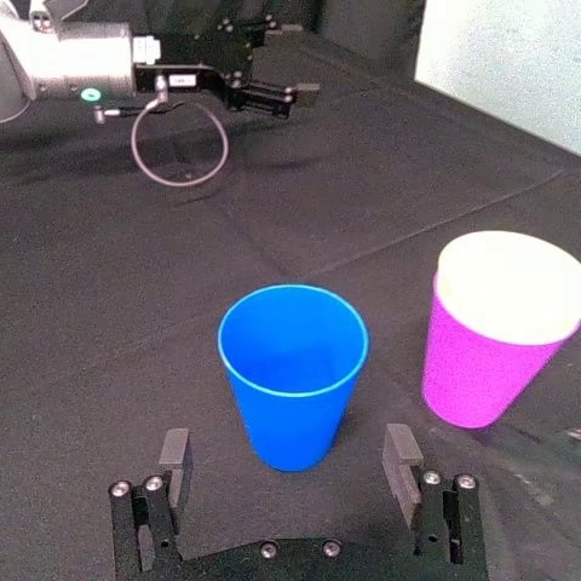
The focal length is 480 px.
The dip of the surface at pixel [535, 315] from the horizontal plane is 8 degrees.
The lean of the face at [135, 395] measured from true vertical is 90 degrees.
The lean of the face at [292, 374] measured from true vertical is 8 degrees.
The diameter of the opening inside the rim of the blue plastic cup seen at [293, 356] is 6.0 cm.
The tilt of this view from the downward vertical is 47 degrees.
